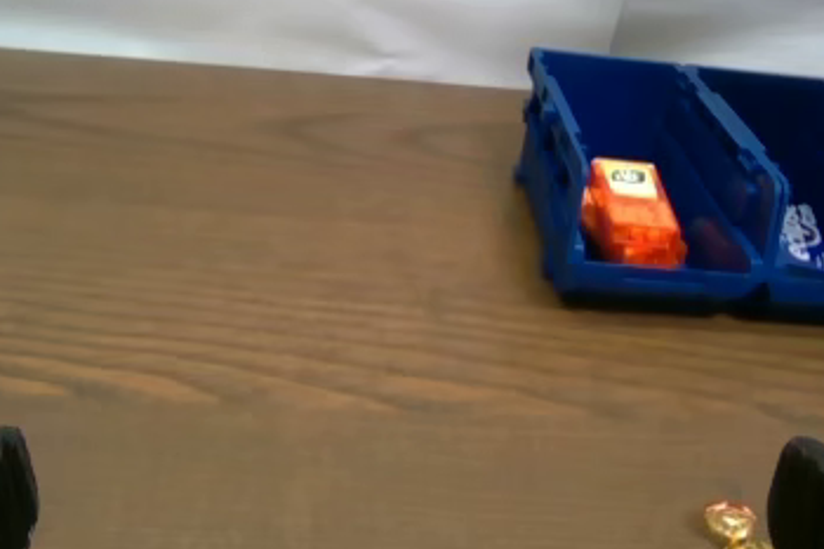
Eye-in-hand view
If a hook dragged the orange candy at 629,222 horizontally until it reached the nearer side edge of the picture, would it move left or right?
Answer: Right.
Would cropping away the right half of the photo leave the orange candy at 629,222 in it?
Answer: No.
